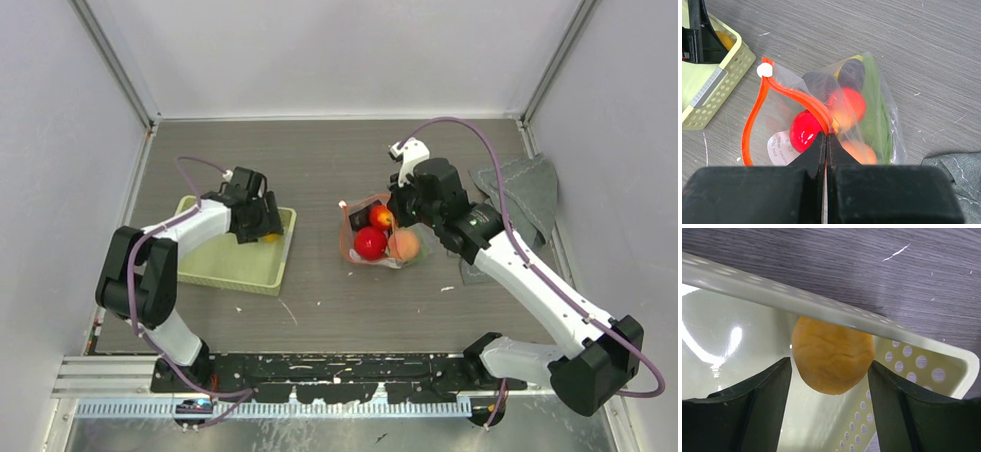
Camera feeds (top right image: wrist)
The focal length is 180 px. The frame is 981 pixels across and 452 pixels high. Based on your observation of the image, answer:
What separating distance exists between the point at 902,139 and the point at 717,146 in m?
0.374

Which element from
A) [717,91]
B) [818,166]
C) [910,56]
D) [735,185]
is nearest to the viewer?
[735,185]

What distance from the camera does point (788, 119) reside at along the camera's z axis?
0.372m

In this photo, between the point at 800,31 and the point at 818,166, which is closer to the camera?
the point at 818,166

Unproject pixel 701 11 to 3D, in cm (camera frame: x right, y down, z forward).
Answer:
(-19.2, -15.6, 27.4)

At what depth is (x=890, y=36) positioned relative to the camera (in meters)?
0.375

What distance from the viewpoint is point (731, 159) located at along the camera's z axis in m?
0.372

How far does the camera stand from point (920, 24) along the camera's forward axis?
37.4 cm

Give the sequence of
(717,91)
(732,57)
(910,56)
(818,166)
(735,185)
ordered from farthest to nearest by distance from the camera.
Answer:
1. (910,56)
2. (717,91)
3. (732,57)
4. (818,166)
5. (735,185)

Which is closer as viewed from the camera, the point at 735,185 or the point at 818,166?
the point at 735,185

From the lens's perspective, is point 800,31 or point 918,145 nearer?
point 918,145

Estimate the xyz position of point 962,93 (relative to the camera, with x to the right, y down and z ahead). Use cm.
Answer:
(25.9, -4.1, 35.2)

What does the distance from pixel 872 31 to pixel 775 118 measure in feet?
0.884

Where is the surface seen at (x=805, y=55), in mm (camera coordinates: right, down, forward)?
(-48, -123, 385)

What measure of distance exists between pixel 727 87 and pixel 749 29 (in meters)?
0.143

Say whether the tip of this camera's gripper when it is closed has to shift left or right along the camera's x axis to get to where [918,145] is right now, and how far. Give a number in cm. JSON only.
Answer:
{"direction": "right", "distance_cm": 17.4}

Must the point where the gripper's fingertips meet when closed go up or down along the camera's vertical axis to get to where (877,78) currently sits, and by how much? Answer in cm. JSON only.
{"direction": "up", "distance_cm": 8.9}

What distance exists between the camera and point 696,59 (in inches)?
11.07

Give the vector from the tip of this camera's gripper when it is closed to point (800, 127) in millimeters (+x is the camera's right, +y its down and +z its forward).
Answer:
(-39, 1, 122)

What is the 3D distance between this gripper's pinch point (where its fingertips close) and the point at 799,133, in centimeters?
12.9

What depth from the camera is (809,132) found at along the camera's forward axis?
10.48 inches

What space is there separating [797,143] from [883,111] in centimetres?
17.8

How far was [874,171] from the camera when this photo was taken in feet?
0.113

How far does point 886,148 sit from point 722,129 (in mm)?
333

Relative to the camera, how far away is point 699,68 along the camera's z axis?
1.306 feet

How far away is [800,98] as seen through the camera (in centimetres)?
15.2

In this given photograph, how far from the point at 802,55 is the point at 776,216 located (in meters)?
0.385
